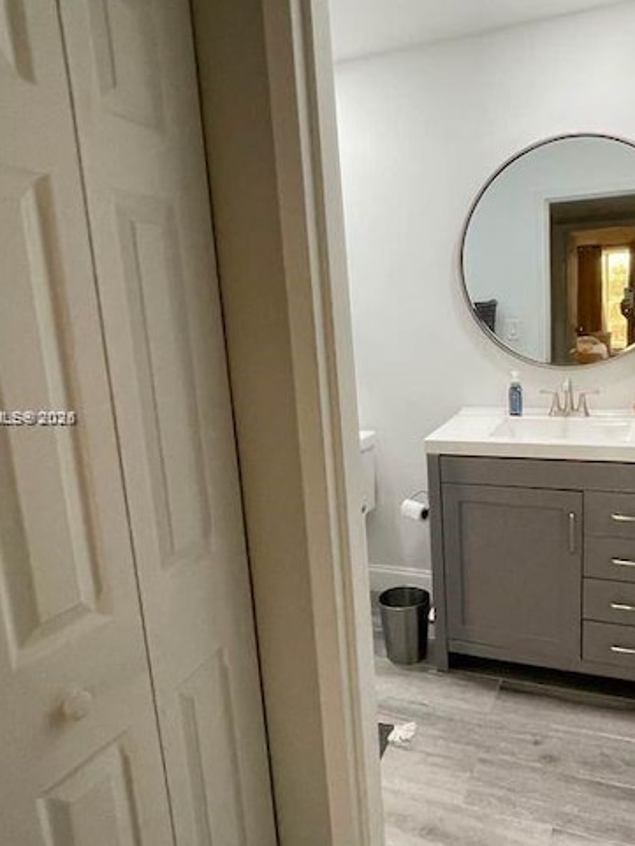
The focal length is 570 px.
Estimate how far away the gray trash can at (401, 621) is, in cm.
235.4
